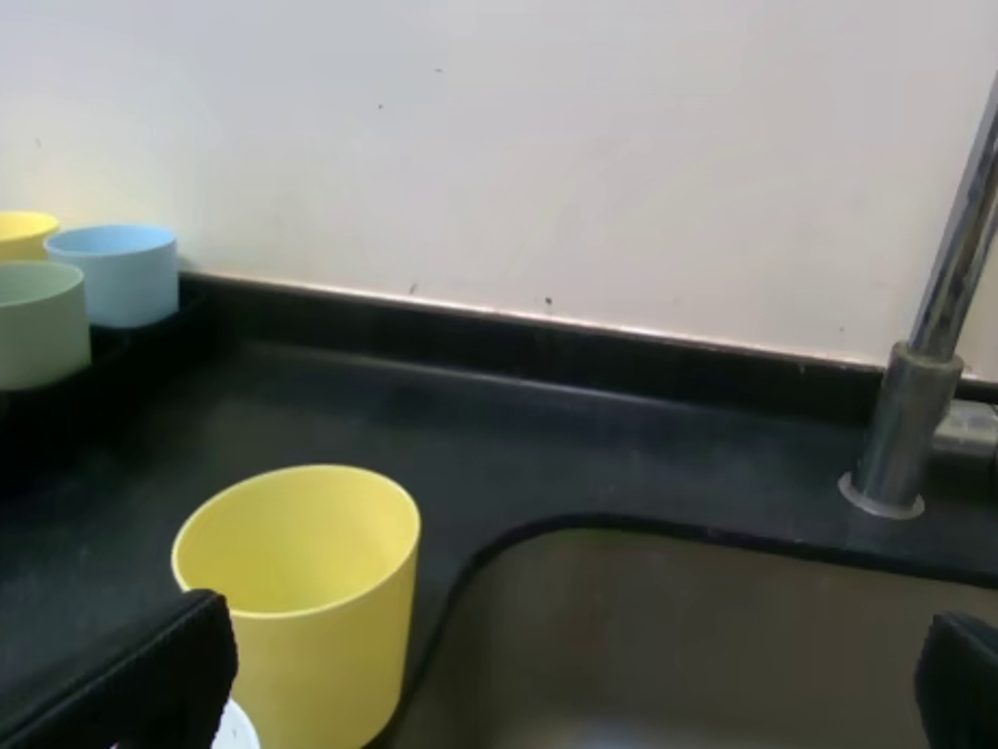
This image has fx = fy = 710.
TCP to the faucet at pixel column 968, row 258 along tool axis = 268 mm
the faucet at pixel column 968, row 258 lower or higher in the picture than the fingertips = higher
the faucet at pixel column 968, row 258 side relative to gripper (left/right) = right
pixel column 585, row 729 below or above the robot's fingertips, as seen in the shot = below
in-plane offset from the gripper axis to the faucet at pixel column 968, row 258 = 184 mm to the right / 31 mm down
